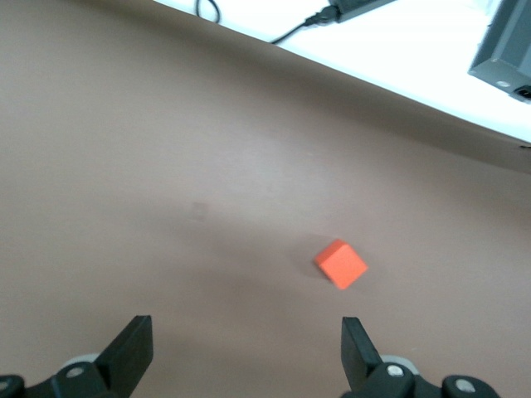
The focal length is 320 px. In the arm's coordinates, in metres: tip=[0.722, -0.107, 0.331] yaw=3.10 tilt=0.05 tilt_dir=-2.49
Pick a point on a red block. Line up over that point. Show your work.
Red block: at (342, 264)
Spot straight below the gripper: (253, 230)
Error right in the picture ~ 0.129 m
Error up in the picture ~ -0.046 m
Picture right, in the arm's axes = (cos(yaw), sin(yaw)) = (cos(3.10), sin(3.10)) = (-0.999, 0.042)
Picture up, in the arm's axes = (-sin(yaw), cos(yaw)) = (-0.042, -0.999)
Move = error right * picture right + error up * picture up = 0.129 * (-0.999, 0.042) + (-0.046) * (-0.042, -0.999) = (-0.127, 0.051) m
New position = tip + move = (0.722, -0.107) + (-0.127, 0.051) = (0.595, -0.056) m
Distance to move = sqrt((-0.127)**2 + 0.051**2) = 0.137 m
Lined up before the move (within 0.02 m)? 0.137 >= 0.02, so no
